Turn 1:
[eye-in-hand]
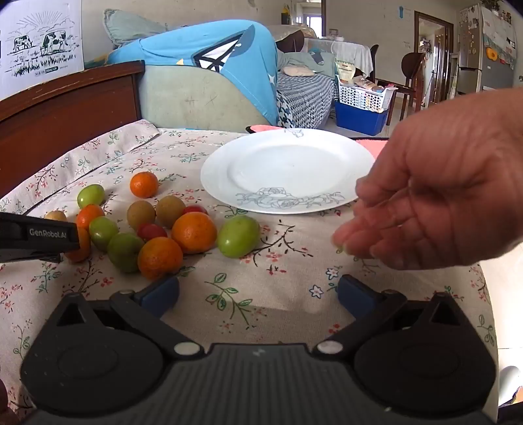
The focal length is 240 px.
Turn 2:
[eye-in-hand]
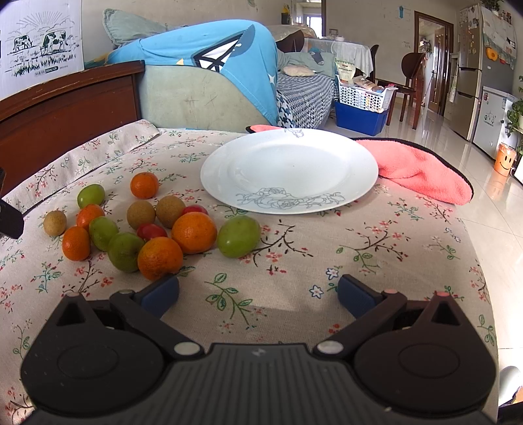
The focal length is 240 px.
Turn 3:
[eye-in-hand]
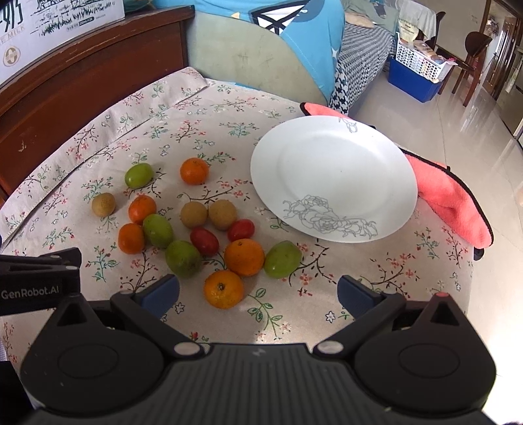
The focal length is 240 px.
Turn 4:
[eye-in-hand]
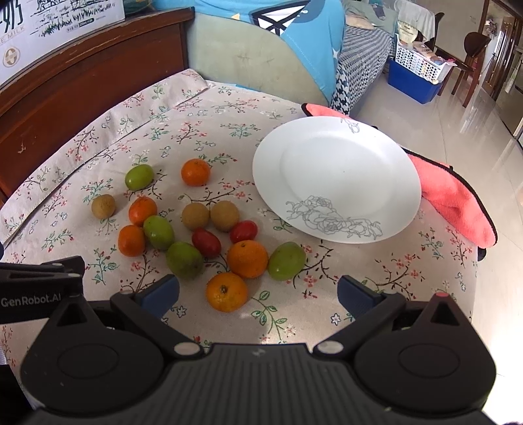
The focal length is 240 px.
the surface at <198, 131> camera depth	335 millimeters
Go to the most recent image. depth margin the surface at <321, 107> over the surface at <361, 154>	48 millimeters
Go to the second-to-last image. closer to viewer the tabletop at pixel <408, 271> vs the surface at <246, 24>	the tabletop at pixel <408, 271>
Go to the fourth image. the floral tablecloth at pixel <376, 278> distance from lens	206 millimeters
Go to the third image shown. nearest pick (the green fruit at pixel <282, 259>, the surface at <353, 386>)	the surface at <353, 386>
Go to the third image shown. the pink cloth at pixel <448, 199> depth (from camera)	244 millimeters
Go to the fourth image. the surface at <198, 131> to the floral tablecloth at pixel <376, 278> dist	301 millimeters
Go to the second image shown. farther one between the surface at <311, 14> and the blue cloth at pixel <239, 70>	the surface at <311, 14>
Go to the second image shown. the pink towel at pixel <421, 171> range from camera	247 millimeters
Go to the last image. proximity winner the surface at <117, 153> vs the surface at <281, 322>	the surface at <281, 322>
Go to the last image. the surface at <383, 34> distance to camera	1071 millimeters
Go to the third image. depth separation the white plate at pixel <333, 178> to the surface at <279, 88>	135 millimeters
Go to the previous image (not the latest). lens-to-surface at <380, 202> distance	248 millimeters
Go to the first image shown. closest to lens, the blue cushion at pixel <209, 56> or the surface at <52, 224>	the surface at <52, 224>
